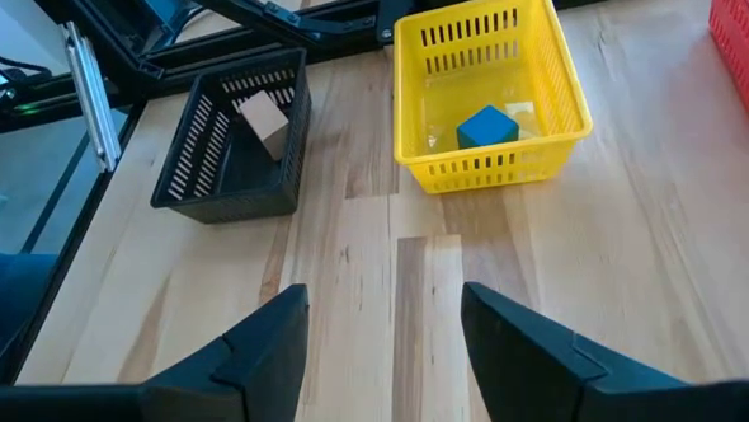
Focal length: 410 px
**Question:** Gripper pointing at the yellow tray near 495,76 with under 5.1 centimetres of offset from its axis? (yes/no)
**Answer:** No.

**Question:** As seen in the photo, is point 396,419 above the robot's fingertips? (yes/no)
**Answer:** No.

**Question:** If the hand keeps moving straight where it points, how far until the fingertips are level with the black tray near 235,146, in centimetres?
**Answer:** Around 31.0 centimetres.

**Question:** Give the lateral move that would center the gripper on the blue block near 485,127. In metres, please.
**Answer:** Right 0.082 metres.

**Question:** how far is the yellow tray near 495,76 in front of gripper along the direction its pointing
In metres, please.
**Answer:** Around 0.274 metres.

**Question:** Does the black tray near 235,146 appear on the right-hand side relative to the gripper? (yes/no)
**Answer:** No.

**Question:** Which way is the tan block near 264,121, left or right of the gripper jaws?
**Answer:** Left.

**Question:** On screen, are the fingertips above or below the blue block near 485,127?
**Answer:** Below.

